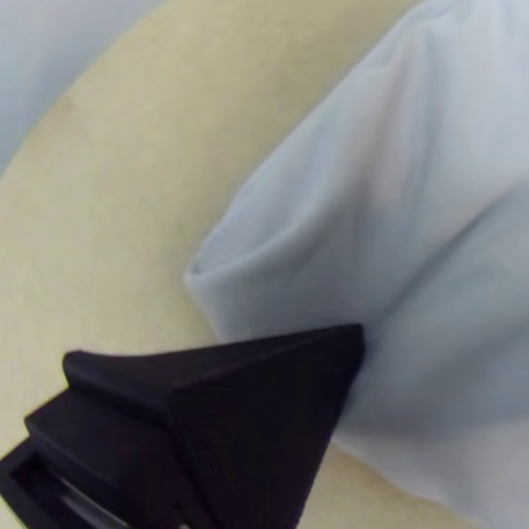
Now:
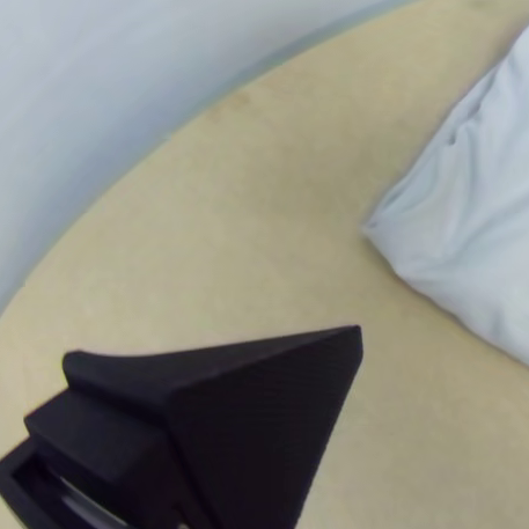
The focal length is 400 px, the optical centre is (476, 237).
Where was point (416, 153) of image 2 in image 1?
[310, 110]
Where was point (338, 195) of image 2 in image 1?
[150, 236]
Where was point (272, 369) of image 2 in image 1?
on the gripper
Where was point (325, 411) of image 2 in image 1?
on the gripper
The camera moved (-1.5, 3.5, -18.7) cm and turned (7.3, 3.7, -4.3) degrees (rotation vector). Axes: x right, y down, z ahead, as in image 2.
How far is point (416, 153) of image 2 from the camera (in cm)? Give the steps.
In image 1: (310, 110)
Lens distortion: too large to triangulate
Depth ~ 31.5 cm
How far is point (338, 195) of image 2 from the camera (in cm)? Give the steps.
In image 1: (150, 236)
Lens distortion: too large to triangulate
Depth ~ 28.1 cm
